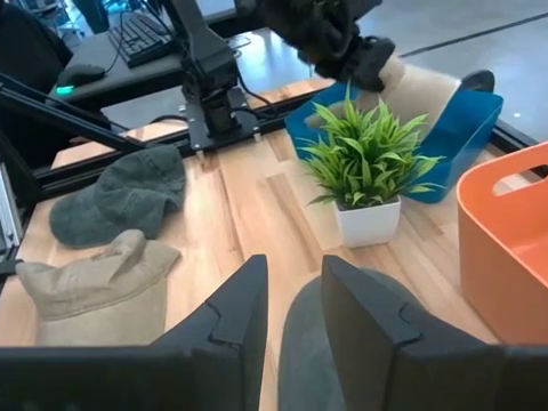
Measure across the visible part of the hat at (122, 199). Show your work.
True size: about 20.4 cm
Endpoints: (51, 215), (184, 186)
Size in the image = sqrt((184 - 51)^2 + (215 - 186)^2) = 136 px
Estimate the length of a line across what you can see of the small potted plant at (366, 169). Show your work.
True size: about 16.2 cm
Endpoints: (347, 246), (384, 104)
Size in the image = sqrt((384 - 347)^2 + (246 - 104)^2) = 147 px
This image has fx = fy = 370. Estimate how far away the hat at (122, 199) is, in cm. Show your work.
Depth = focal length * true size / size in the image = 370 * 20.4 / 136 = 55.5 cm
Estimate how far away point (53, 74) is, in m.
1.040
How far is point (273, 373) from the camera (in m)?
0.346
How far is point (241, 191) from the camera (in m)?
0.570
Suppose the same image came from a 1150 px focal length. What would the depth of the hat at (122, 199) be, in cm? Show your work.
Depth = focal length * true size / size in the image = 1150 * 20.4 / 136 = 172.5 cm
